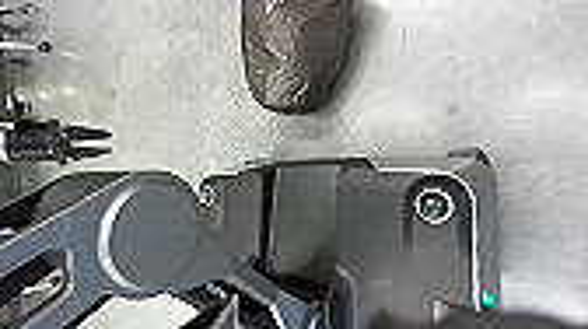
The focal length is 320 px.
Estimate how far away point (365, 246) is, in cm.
55.0
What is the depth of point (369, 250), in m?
0.547
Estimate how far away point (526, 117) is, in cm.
64.1
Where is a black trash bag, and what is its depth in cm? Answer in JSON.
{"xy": [295, 29], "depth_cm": 70.3}
